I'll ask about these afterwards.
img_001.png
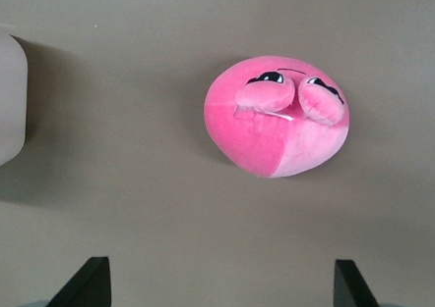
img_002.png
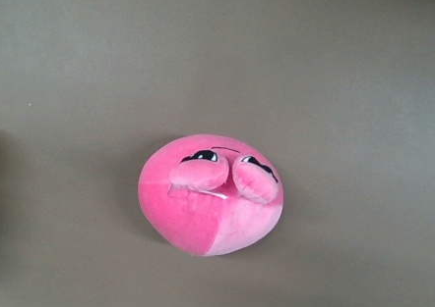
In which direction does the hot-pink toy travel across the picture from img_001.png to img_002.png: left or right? left
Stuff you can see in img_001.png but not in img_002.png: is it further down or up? down
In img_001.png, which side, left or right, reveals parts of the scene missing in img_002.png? left
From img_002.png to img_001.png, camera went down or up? down
